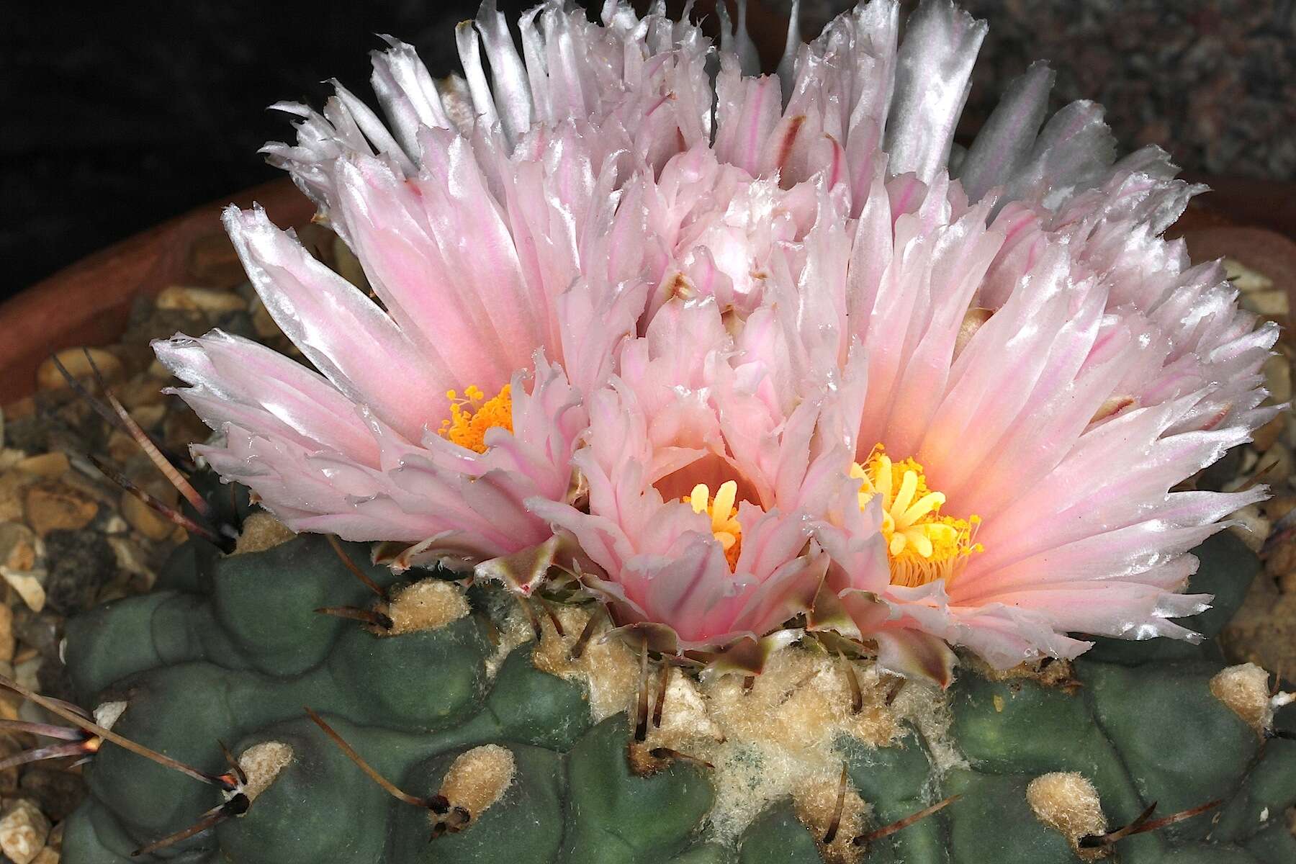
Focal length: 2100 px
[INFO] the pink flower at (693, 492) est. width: 0.033 m
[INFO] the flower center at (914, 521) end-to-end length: 0.015 m
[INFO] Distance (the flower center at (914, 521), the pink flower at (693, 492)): 0.024 m
